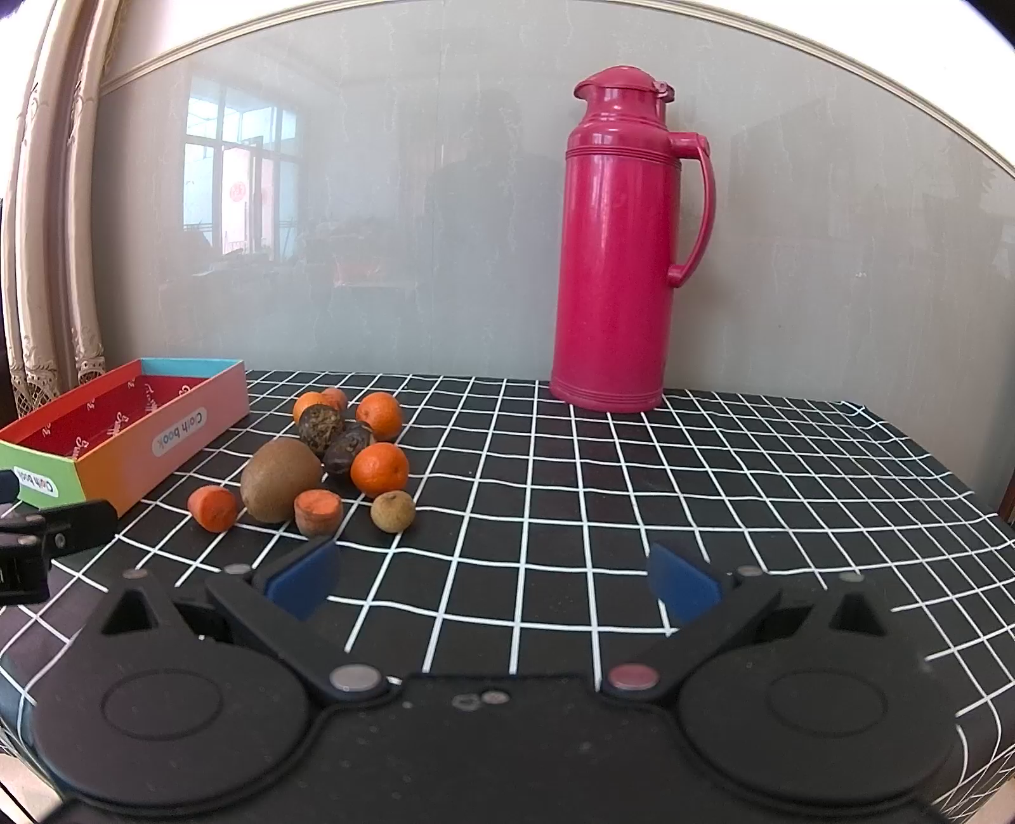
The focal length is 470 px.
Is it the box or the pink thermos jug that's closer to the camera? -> the box
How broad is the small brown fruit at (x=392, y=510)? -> 2.8cm
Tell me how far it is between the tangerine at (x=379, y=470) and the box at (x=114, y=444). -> 20.2cm
